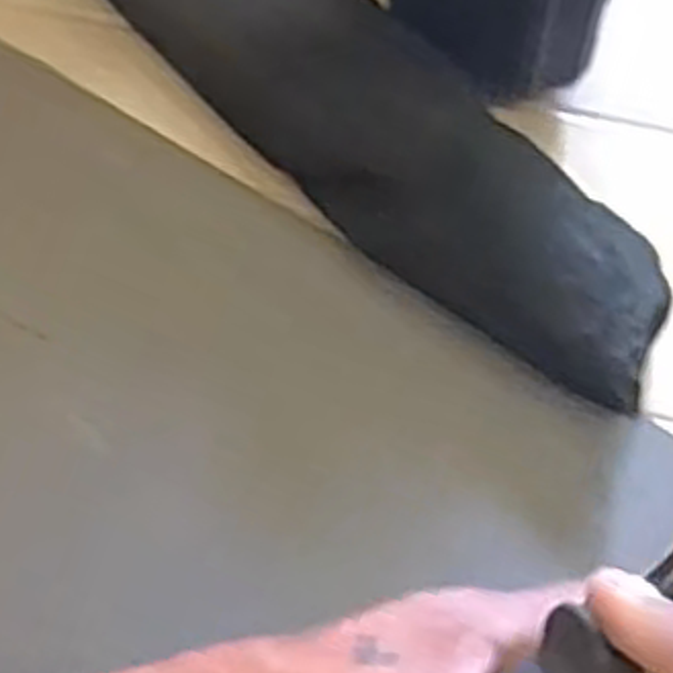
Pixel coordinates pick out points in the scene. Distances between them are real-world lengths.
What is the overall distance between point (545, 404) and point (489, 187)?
0.516 feet

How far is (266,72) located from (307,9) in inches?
1.78

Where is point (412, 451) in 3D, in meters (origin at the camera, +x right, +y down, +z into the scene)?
(0.049, 0.075, 0.825)

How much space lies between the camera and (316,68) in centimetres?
78.4

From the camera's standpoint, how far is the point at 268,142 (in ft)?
2.63

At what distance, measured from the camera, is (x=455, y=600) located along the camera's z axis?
1.085ft

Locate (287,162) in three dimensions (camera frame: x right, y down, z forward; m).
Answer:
(-0.030, -0.106, 0.798)

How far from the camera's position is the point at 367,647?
303 millimetres

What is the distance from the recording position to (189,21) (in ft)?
2.69

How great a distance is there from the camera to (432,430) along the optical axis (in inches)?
32.41

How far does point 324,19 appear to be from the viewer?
780 mm

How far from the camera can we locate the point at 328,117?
0.78 m

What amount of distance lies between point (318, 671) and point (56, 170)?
578 millimetres

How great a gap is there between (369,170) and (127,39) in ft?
0.70

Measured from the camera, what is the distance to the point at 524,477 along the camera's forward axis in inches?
31.57

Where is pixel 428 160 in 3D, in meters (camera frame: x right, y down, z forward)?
(0.054, -0.101, 0.752)
